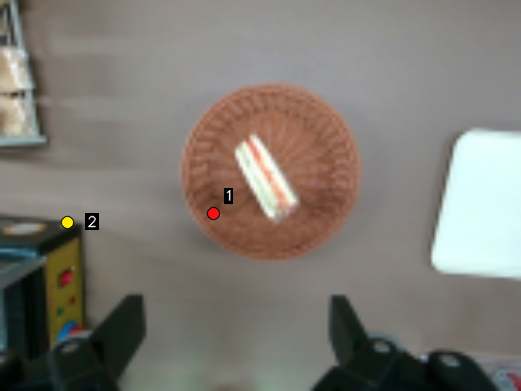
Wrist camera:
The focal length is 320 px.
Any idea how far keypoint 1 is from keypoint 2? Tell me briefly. Around 29 centimeters.
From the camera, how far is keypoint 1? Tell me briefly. The camera is 56 centimeters from keypoint 1.
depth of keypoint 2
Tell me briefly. It's about 60 centimeters away.
